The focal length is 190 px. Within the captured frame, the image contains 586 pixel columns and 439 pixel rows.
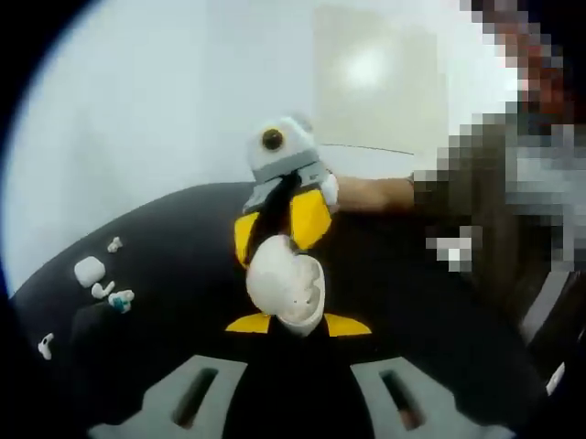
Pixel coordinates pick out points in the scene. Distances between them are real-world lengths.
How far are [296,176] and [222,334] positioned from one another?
16.6 cm

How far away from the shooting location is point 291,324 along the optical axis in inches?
3.38

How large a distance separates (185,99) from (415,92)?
0.931 m

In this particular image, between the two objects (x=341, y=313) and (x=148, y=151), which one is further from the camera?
(x=148, y=151)

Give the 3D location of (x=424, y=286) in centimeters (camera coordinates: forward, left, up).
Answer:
(14.3, -11.4, -5.7)

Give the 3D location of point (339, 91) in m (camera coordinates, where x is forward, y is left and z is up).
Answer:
(0.607, -0.154, 0.506)

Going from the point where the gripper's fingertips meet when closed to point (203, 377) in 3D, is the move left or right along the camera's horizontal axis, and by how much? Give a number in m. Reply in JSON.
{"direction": "left", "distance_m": 0.031}

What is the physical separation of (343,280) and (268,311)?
0.091 meters

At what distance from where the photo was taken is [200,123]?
676 mm

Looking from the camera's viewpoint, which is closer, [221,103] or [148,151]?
[148,151]

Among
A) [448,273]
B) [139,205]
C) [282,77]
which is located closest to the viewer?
[448,273]

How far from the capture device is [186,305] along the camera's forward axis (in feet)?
0.410

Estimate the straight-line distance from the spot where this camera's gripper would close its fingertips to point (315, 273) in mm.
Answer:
31

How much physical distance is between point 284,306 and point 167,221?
332mm

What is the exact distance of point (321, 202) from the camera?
0.408ft

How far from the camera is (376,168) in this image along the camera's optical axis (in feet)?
2.358

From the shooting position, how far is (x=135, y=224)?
297mm

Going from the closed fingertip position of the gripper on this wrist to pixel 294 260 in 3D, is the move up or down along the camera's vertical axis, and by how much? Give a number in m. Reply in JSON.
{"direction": "up", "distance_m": 0.030}

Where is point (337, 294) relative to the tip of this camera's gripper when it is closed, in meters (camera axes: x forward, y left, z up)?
(0.021, -0.033, -0.006)

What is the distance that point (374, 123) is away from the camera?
2.118 feet

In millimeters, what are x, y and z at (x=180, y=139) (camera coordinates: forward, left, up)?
(593, 455, 324)

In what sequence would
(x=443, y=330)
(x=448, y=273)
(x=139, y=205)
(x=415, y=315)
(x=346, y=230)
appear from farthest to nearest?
1. (x=139, y=205)
2. (x=346, y=230)
3. (x=448, y=273)
4. (x=415, y=315)
5. (x=443, y=330)

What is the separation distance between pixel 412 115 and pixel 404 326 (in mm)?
821

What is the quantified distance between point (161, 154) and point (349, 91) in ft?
2.381

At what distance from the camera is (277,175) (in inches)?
7.99

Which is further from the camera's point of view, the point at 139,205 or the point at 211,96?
the point at 211,96

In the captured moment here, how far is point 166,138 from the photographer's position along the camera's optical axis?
516 mm
